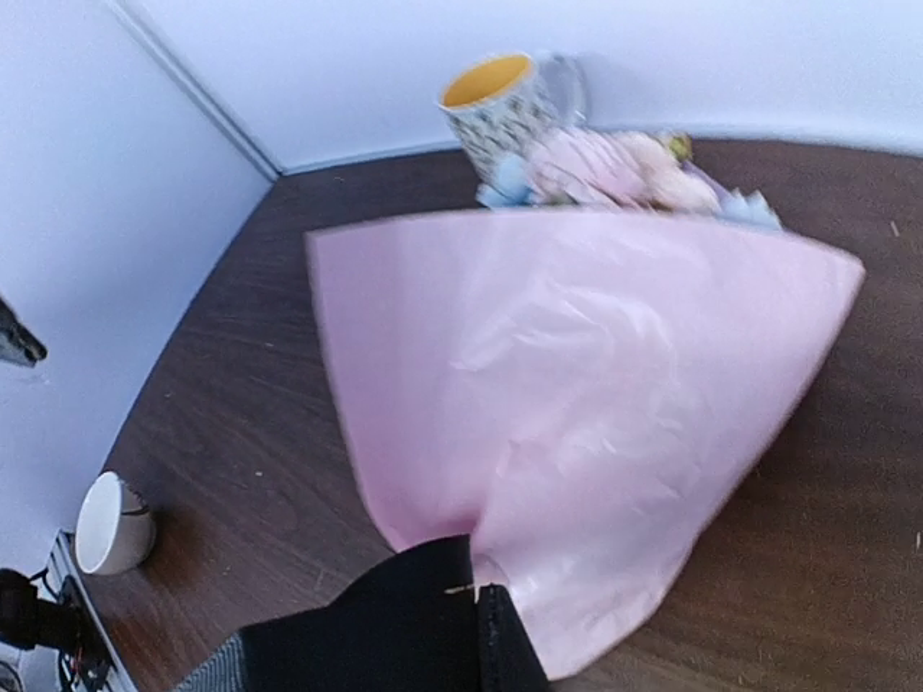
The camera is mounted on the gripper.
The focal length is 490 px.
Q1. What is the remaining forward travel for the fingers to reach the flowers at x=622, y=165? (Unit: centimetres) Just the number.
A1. 21.6

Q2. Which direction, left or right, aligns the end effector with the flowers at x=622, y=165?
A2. right

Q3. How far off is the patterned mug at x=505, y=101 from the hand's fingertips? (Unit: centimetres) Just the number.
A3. 33.6

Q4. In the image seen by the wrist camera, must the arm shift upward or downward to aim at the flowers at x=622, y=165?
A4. up

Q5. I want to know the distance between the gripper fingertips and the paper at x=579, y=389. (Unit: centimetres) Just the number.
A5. 13.1

